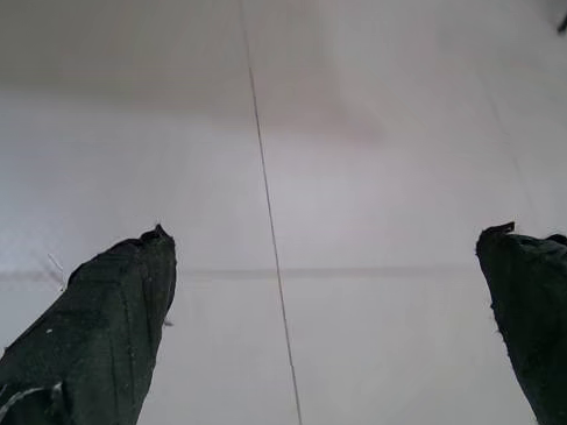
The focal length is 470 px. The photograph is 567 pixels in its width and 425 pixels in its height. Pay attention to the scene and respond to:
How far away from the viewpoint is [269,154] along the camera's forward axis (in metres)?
0.697

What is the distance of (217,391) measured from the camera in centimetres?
51.5

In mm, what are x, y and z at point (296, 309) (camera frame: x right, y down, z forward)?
(16, 122, 601)

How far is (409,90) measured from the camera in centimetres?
89.0

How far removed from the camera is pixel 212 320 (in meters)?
0.546

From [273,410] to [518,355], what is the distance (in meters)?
0.492

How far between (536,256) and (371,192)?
0.674 meters

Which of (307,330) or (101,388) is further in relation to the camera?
(307,330)

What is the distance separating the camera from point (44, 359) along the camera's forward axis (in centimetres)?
6.2

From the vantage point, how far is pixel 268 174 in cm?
68.1

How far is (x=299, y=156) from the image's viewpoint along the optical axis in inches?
28.34

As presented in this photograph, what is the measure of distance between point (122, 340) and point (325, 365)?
542 mm

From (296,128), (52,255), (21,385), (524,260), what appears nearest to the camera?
(21,385)

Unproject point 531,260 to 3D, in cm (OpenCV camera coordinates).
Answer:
(4.4, 0.8, 8.3)

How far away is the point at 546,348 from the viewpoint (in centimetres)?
7.8

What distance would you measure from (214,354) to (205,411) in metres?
0.059

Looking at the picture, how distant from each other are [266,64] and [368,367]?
1.595 feet

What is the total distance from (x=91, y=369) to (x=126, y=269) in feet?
0.063

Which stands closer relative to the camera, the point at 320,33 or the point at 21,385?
the point at 21,385

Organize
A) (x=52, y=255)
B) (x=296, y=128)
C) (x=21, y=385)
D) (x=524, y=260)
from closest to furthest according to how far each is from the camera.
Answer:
(x=21, y=385) < (x=524, y=260) < (x=52, y=255) < (x=296, y=128)

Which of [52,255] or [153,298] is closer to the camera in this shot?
[153,298]

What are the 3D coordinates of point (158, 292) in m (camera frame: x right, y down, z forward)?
(-0.025, 0.016, 0.094)

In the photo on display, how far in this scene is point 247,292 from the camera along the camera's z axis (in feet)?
1.904
